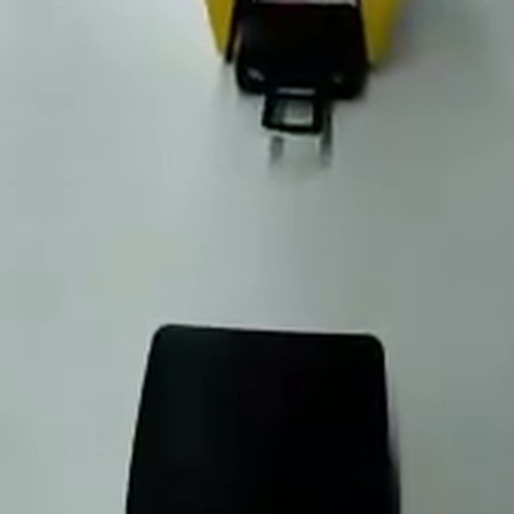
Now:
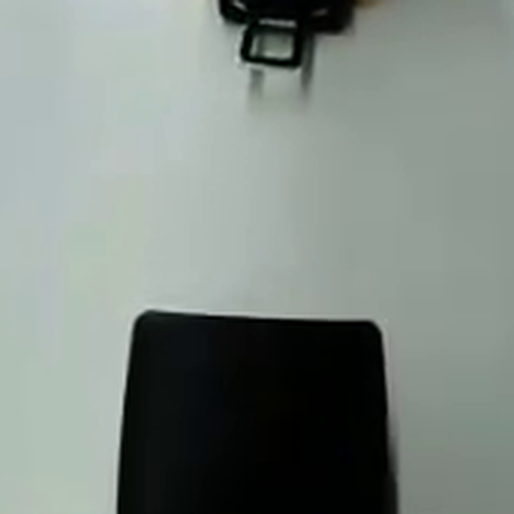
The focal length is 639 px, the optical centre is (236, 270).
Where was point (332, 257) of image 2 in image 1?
[345, 290]
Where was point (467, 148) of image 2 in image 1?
[477, 195]
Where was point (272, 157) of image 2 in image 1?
[291, 200]
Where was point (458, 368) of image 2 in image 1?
[466, 393]
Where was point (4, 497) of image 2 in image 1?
[16, 499]
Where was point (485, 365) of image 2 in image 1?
[492, 391]
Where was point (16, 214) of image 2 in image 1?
[46, 243]
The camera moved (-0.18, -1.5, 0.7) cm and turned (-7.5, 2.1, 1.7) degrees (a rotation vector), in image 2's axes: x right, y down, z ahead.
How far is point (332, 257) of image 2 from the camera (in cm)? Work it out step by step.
In image 1: (345, 290)
Lens distortion: small
Corrected for the turn = (345, 290) rotated by (7.5, -2.1, -1.7) degrees = (321, 203)
Disparity in y = 203 − 257 = -54 px
Pixels from centre = 203 − 270 = -67 px
Depth = (focal length × move down − pixels from centre × move ahead) ÷ disparity = (639 × (-1.5) − (-67) × 0.7) ÷ (-54) = (-958.5 − (-46.9)) ÷ (-54) = -911.6 ÷ (-54) = 16.9 cm
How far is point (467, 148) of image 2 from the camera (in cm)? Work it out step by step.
In image 1: (477, 195)
Lens distortion: too large to triangulate
Estimated depth ≈ 19.5 cm
